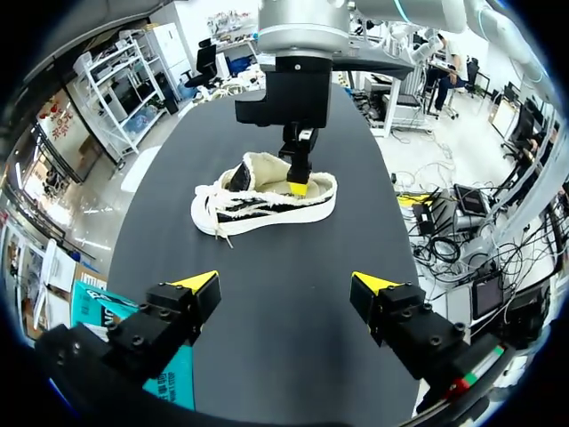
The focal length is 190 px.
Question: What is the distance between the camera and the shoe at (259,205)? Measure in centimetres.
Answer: 27.5

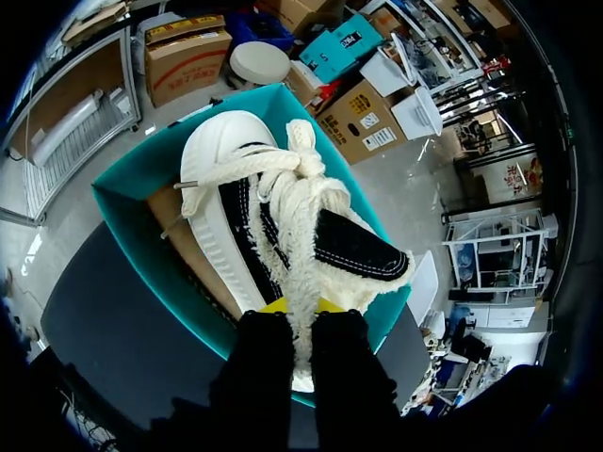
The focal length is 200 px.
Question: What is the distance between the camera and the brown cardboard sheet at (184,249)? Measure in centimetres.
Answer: 24.1

